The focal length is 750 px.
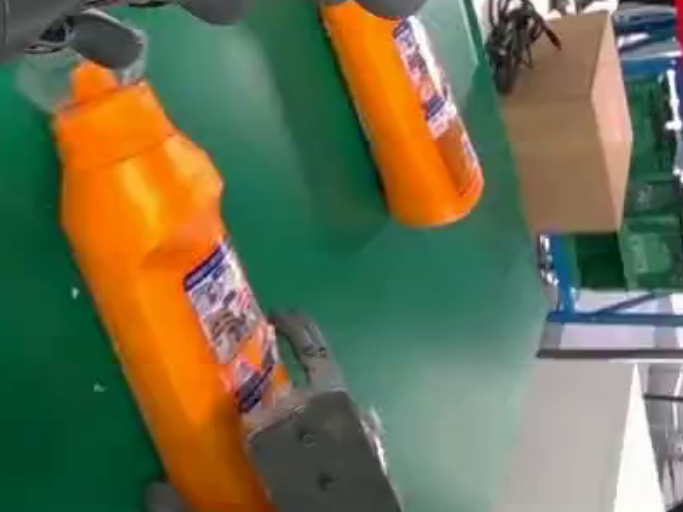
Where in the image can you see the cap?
(94, 84)

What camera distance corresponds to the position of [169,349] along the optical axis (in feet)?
1.097

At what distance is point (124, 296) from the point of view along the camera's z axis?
32.6 cm

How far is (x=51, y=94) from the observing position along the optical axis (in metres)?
0.323

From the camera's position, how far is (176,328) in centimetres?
33.3

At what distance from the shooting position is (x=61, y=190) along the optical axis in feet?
1.128
